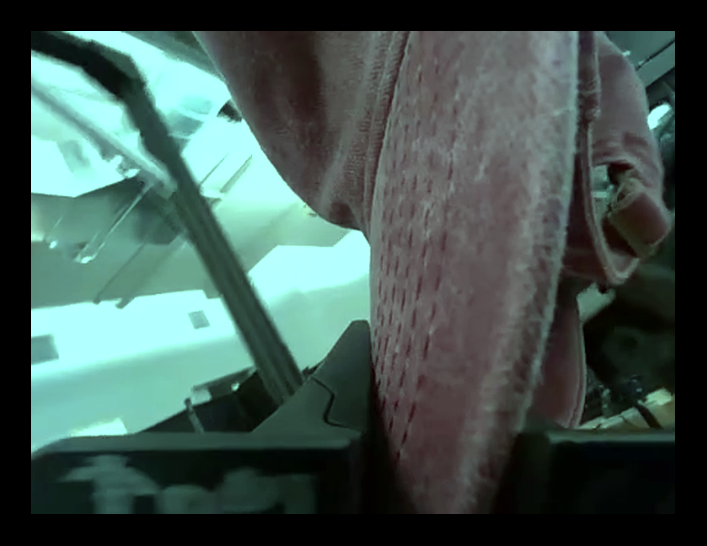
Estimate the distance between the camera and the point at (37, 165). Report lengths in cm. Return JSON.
{"answer_cm": 185}
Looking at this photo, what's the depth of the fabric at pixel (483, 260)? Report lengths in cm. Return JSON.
{"answer_cm": 6}
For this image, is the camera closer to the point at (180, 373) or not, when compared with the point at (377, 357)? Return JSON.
{"answer": false}
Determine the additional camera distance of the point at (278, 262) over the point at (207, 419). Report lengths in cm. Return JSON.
{"answer_cm": 88}
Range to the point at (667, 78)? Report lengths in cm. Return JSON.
{"answer_cm": 387}
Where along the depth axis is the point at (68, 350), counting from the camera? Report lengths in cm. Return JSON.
{"answer_cm": 283}
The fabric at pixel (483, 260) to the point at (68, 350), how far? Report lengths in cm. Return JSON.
{"answer_cm": 339}
